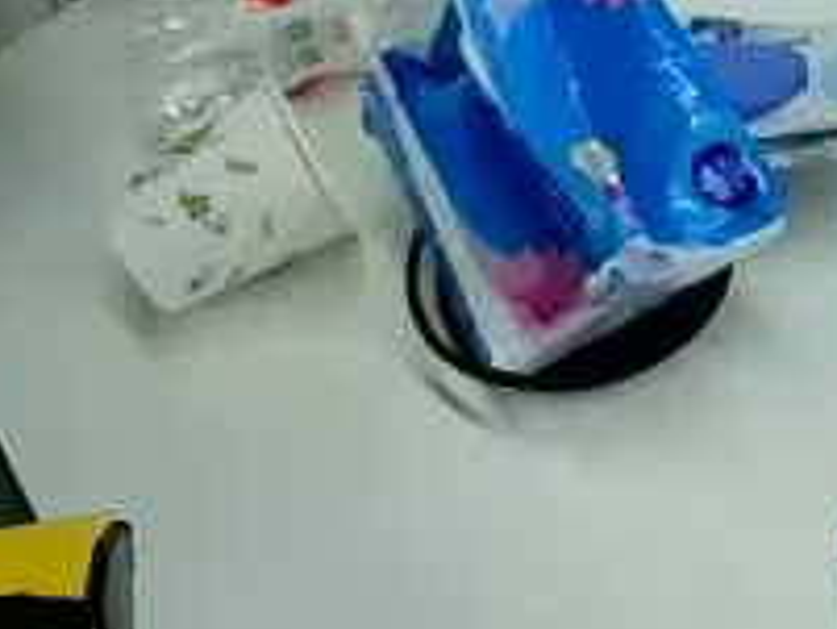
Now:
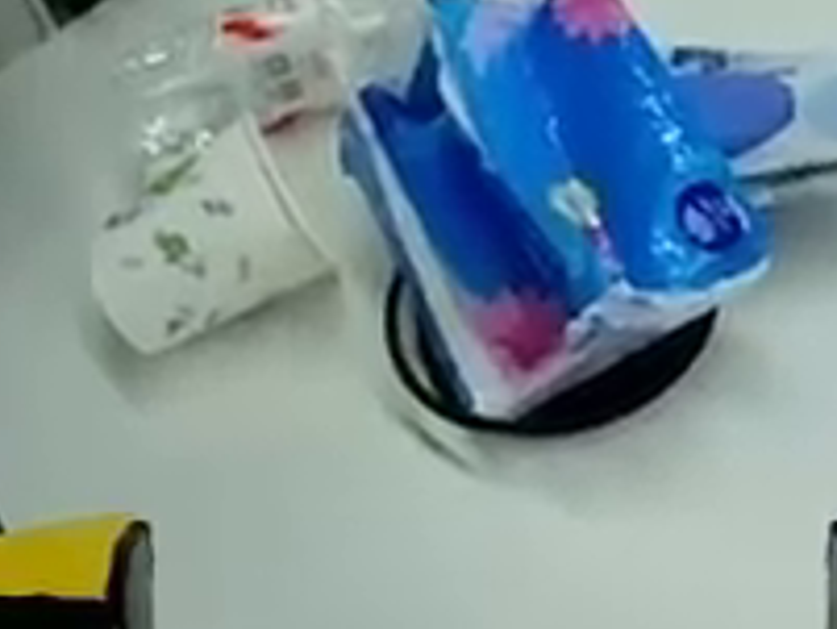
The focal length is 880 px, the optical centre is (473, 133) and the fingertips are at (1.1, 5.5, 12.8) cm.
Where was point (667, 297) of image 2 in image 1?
[684, 252]
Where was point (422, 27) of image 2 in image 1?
out of view
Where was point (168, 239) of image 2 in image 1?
[191, 198]
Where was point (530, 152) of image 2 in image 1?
[551, 111]
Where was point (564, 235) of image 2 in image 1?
[584, 192]
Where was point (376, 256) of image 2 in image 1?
[397, 215]
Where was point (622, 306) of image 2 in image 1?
[640, 260]
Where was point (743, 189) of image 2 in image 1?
[759, 150]
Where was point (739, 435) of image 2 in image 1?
[754, 391]
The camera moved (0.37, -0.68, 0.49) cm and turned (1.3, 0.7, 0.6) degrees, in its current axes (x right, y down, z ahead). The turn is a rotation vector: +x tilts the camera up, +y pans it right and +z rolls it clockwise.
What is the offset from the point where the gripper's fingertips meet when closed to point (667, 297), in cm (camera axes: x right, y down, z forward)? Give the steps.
Match in image 1: (684, 252)
Lens distortion: small
With the camera's turn undone = (684, 252) rotated by (-1.3, -0.7, -0.6) degrees = (675, 270)
Disparity in y = 270 - 297 = -27 px
Pixels from centre = 270 - 133 = 137 px
Depth = (focal length * move down - pixels from centre * move ahead) / disparity = (880 * (-0.68) - 137 * 0.49) / (-27) = (-598.4 - 67.13) / (-27) = -665.53 / (-27) = 24.6 cm
Right of the camera ≈ 5.6 cm
Down from the camera ≈ 4.7 cm
Offset = (right, down, depth) - fingertips = (5.6, 4.7, 24.6) - (1.1, 5.5, 12.8) = (4.5, -0.8, 11.8) cm
Between the fingers? no
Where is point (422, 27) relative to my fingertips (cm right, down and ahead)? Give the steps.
Match in image 1: out of view, so can't triangulate
Depth ≈ 30.5 cm
Right of the camera = (x - centre x) * depth / focal length = (422 - 473) * 30.5 / 880 = -1.8 cm
Down from the camera = (y - centre y) * depth / focal length = (27 - 133) * 30.5 / 880 = -3.7 cm
Offset = (right, down, depth) - fingertips = (-1.8, -3.7, 30.5) - (1.1, 5.5, 12.8) = (-2.9, -9.2, 17.7) cm
Between the fingers? no
